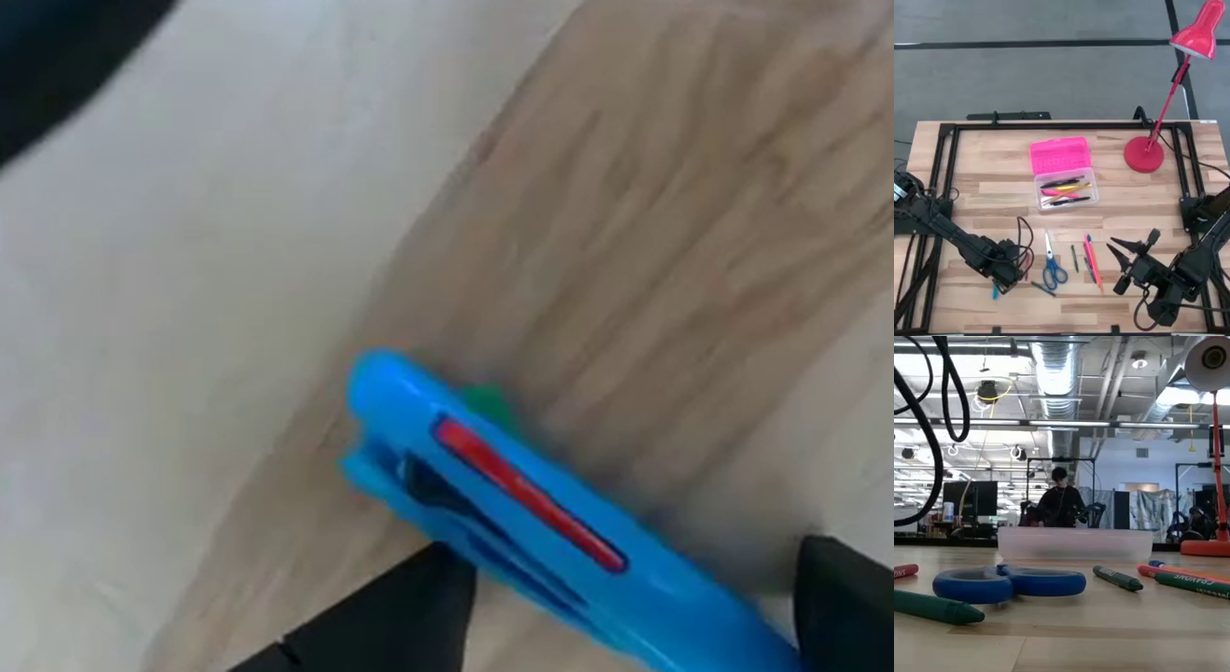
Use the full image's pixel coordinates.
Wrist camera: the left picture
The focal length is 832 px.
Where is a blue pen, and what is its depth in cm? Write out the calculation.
Location: (575, 569)
Edges: (577, 627), (645, 529)
Size in the image = √((645 - 577)² + (627 - 529)²) = 119 px
True size ≈ 1.5 cm
Distance from the camera = focal length × true size / size in the image = 832 × 1.5 / 119 = 10.5 cm
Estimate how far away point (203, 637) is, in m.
0.111
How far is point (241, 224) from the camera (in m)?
0.088
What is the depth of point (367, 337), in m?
0.093
